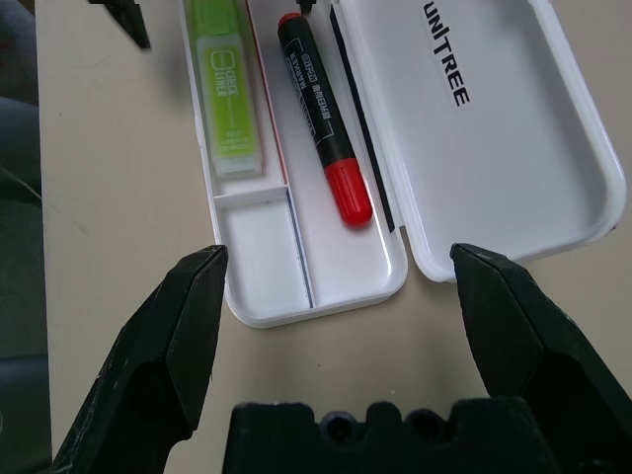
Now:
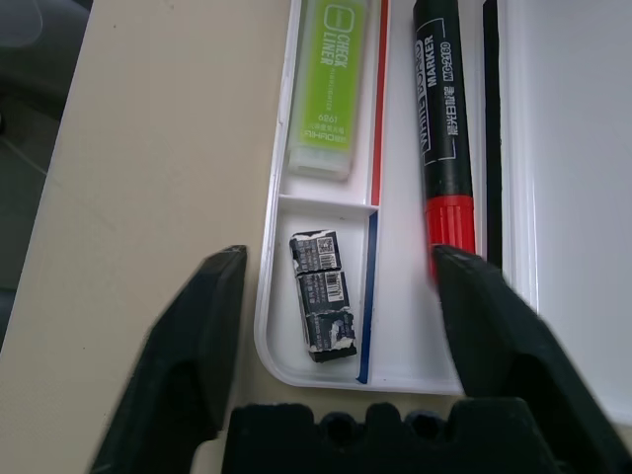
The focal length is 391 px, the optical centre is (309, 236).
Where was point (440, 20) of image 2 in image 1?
[297, 39]
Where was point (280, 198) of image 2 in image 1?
[216, 199]
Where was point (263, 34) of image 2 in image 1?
[171, 87]
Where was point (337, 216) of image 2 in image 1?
[264, 201]
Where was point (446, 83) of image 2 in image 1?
[313, 83]
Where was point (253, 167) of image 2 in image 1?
[192, 185]
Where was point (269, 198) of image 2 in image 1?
[209, 203]
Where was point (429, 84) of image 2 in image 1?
[301, 87]
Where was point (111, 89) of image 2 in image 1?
[70, 160]
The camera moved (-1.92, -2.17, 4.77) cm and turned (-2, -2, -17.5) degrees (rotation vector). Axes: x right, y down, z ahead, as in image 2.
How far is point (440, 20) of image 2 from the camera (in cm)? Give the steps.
Same point in image 1: (297, 39)
Lens distortion: small
Corrected for the turn = (297, 39) rotated by (2, 2, 17.5) degrees = (373, 29)
Disparity in x = 373 - 440 = -67 px
Pixels from centre = 373 - 309 = 64 px
Depth = (focal length * move right - pixels from centre * move ahead) / disparity = (391 * (-1.92) - 64 * 4.77) / (-67) = (-750.72 - 305.28) / (-67) = -1056 / (-67) = 15.8 cm
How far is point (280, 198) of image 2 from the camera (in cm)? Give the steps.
Same point in image 1: (216, 199)
Lens distortion: small
Corrected for the turn = (216, 199) rotated by (2, 2, 17.5) degrees = (247, 162)
Disparity in y = 162 - 198 = -36 px
Pixels from centre = 162 - 236 = -74 px
Depth = (focal length * move down - pixels from centre * move ahead) / disparity = (391 * (-2.17) - (-74) * 4.77) / (-36) = (-848.47 - (-352.98)) / (-36) = -495.49 / (-36) = 13.8 cm
